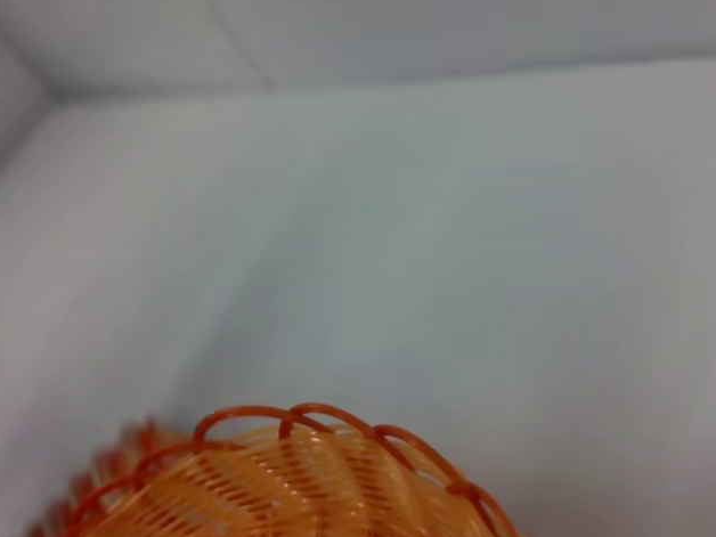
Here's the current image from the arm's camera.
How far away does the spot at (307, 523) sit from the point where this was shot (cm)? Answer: About 30.8 cm from the camera.
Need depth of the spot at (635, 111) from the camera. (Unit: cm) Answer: Roughly 36.1 cm from the viewpoint.
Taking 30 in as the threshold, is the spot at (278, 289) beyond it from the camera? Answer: no
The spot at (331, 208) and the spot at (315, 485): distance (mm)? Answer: Looks like 198 mm.
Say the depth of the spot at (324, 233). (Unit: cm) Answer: That's 44.2 cm.
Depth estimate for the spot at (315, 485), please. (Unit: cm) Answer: 31.0 cm or so.
